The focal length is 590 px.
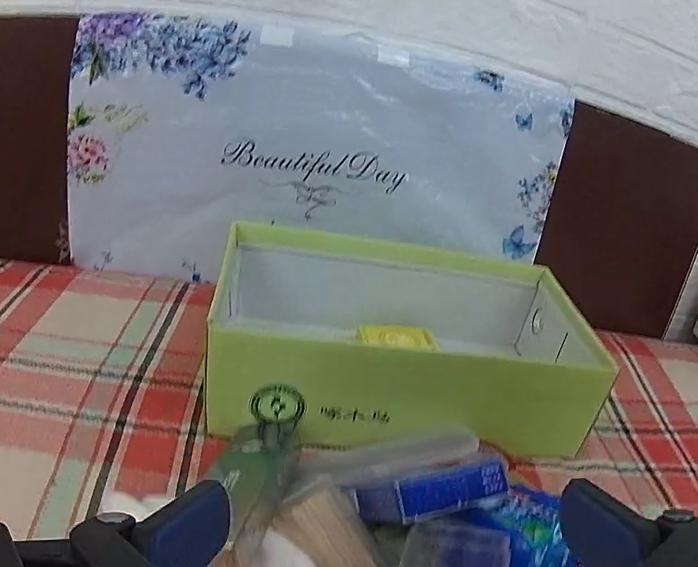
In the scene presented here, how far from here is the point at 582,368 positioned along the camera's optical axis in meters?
0.367

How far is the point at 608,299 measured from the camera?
2.051 feet

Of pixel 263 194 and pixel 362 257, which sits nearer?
pixel 362 257

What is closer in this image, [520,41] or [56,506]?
[56,506]

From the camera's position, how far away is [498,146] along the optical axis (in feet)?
1.792

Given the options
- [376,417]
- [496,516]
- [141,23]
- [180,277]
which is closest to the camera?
[496,516]

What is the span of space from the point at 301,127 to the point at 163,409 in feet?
0.921

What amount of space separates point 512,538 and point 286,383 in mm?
165

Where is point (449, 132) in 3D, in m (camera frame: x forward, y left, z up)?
(0.539, -0.092, 0.144)

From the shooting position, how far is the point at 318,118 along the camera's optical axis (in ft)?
1.722

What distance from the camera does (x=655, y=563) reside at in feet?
0.237

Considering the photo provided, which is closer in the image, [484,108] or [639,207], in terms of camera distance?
[484,108]

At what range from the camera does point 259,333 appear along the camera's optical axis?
33.7 cm

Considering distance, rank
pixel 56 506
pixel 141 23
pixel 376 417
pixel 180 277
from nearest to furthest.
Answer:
1. pixel 56 506
2. pixel 376 417
3. pixel 141 23
4. pixel 180 277

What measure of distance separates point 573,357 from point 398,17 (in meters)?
0.343

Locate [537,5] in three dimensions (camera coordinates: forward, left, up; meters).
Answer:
(0.511, -0.178, 0.277)

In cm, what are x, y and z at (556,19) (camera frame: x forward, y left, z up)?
(51.6, -19.9, 26.7)

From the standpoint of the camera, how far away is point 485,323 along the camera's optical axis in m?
0.526

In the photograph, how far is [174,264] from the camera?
575 millimetres

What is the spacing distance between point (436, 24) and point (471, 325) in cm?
28.6

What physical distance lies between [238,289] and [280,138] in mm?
145

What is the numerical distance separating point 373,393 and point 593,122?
37.3 cm

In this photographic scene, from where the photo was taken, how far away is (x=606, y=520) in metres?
0.106
